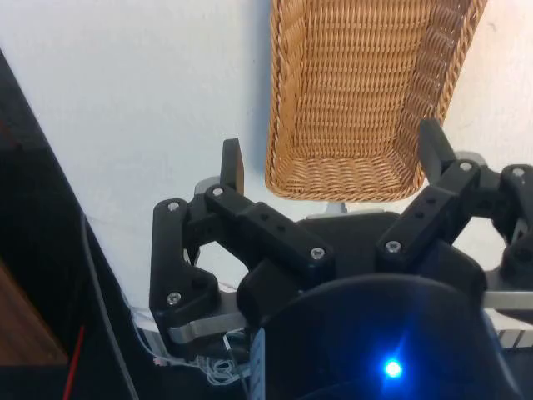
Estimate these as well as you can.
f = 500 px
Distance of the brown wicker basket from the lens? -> 0.572 meters
